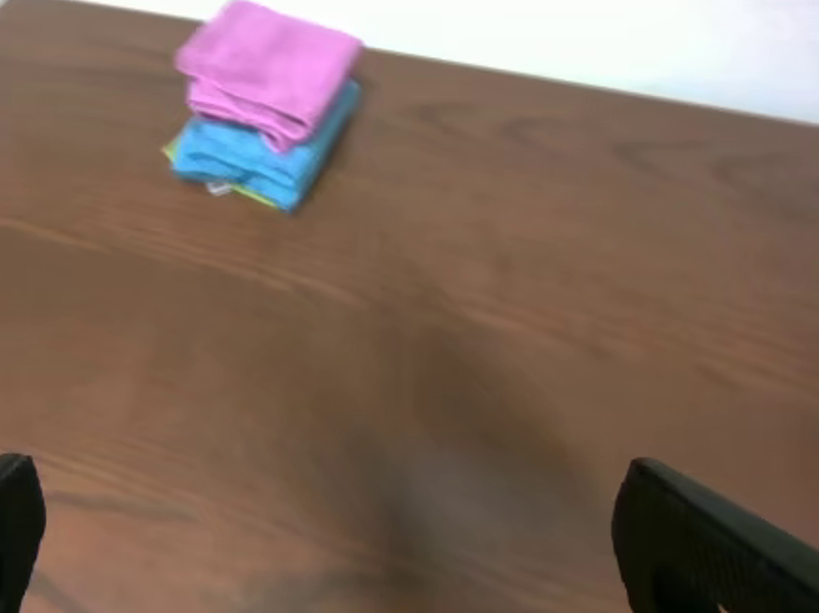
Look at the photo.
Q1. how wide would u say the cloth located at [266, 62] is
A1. I'd put it at 12.9cm.

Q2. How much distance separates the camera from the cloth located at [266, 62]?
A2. The cloth located at [266, 62] sits about 51.2cm away.

